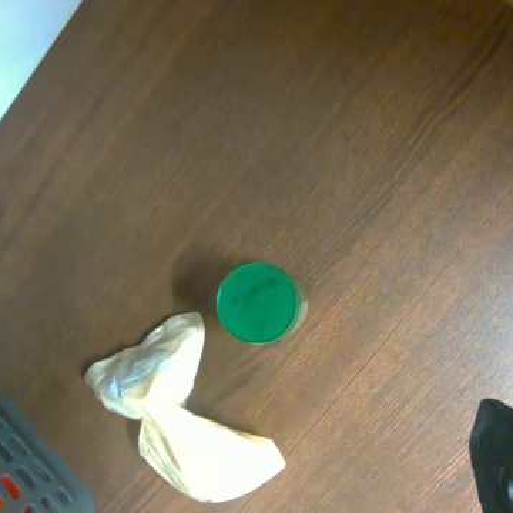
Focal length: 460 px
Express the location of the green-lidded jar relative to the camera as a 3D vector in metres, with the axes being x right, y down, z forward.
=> 0.016, 0.039, 0.370
